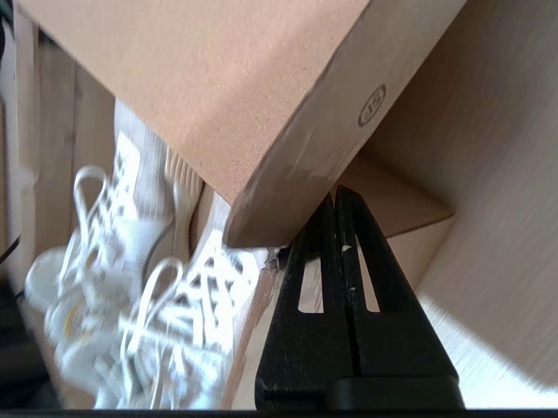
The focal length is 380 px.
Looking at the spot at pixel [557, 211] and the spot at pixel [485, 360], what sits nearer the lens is the spot at pixel [557, 211].
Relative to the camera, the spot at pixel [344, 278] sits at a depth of 9.1 cm.
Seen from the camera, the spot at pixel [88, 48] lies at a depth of 15.0 cm.
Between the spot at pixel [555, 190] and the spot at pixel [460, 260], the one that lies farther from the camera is the spot at pixel [460, 260].
